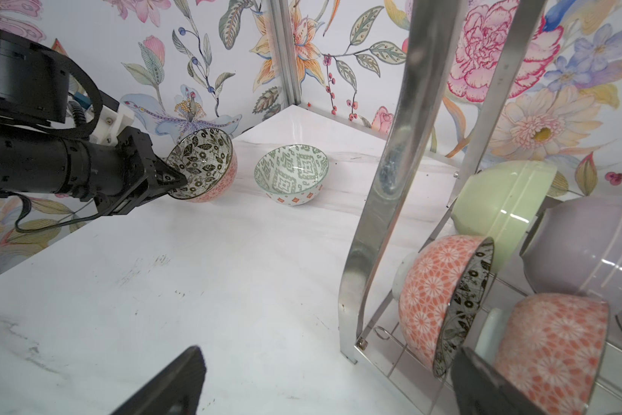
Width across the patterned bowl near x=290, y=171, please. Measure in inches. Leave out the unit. 4.4
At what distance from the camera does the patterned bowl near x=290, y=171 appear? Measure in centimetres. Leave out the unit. 45.6
